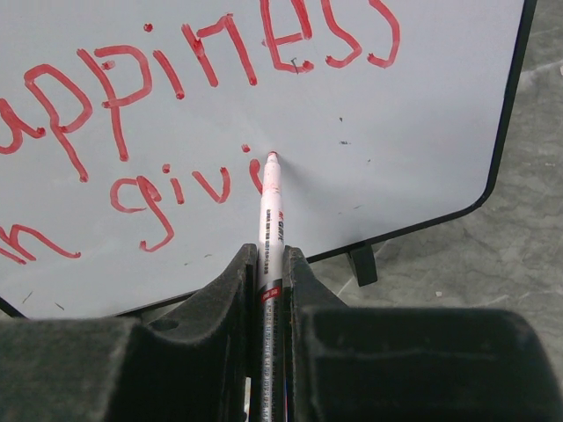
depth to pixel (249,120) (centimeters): 17.3
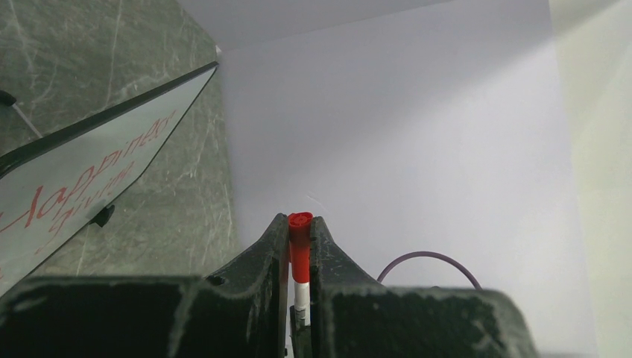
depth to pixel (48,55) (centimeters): 37.1
